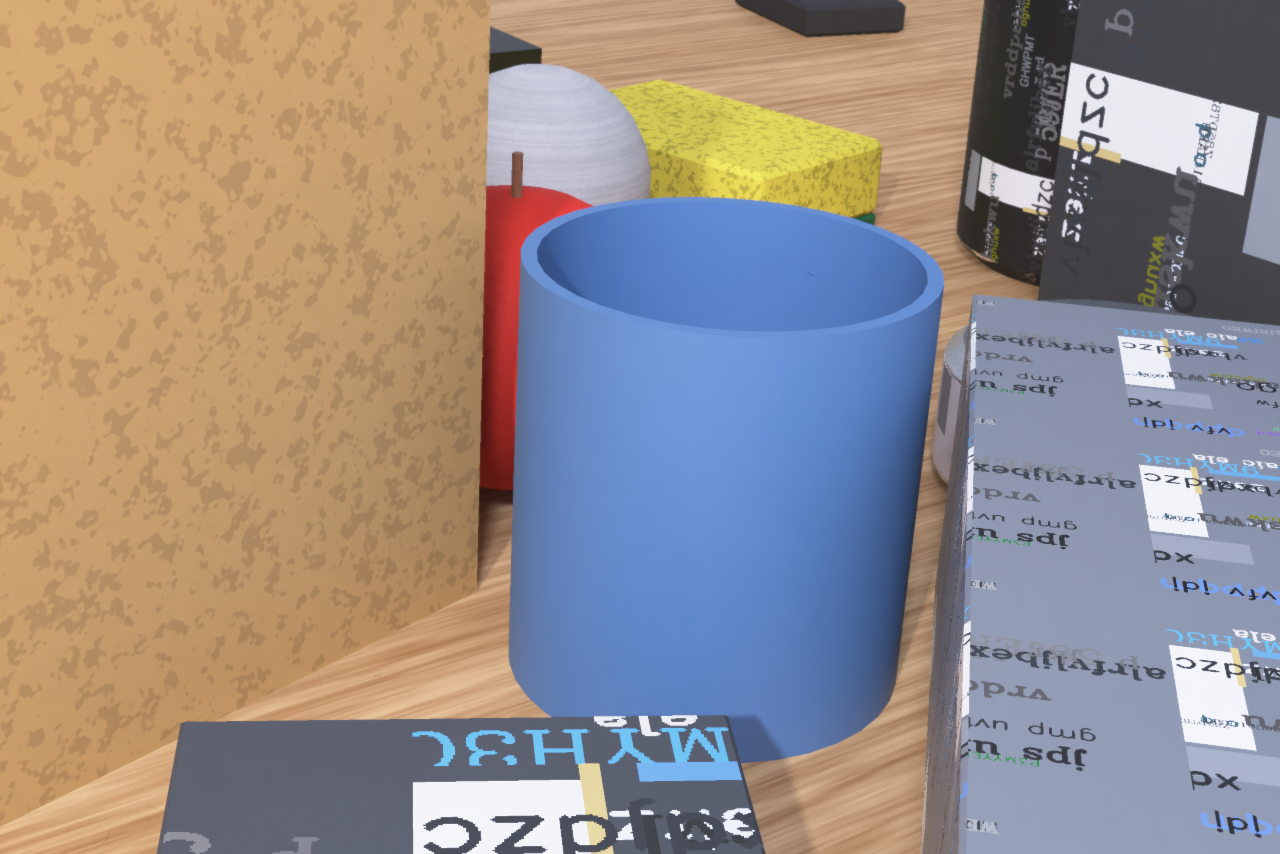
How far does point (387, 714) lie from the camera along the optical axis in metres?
0.381

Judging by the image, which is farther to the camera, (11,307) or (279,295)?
(279,295)

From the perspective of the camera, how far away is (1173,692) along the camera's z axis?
0.268 metres

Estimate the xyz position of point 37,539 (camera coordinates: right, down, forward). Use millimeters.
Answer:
(-99, 19, 330)

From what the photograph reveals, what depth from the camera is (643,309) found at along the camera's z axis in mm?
413

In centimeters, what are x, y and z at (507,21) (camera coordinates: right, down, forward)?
(-6.2, -18.9, 93.3)

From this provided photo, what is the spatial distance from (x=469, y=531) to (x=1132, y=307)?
0.193 m

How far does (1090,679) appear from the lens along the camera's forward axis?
0.270 m

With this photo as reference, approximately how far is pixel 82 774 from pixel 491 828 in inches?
3.60

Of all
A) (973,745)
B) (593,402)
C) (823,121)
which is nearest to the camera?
(973,745)

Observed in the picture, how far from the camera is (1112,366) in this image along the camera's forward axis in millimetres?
377

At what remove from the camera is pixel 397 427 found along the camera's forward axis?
1.285 ft

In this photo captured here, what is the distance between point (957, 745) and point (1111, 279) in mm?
311

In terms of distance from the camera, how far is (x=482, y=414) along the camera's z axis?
438 millimetres

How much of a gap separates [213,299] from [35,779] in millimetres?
88

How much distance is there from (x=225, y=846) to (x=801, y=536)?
116 millimetres

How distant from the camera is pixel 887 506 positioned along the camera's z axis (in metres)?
0.366

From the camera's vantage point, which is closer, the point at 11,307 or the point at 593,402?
the point at 11,307

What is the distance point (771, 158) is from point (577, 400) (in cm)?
29.5

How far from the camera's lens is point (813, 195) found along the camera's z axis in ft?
2.096

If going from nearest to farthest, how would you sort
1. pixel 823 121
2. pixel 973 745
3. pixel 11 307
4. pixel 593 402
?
pixel 973 745 → pixel 11 307 → pixel 593 402 → pixel 823 121

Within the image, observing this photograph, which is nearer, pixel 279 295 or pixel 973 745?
pixel 973 745

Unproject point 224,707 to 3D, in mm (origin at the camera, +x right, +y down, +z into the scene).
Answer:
(-78, 53, 377)
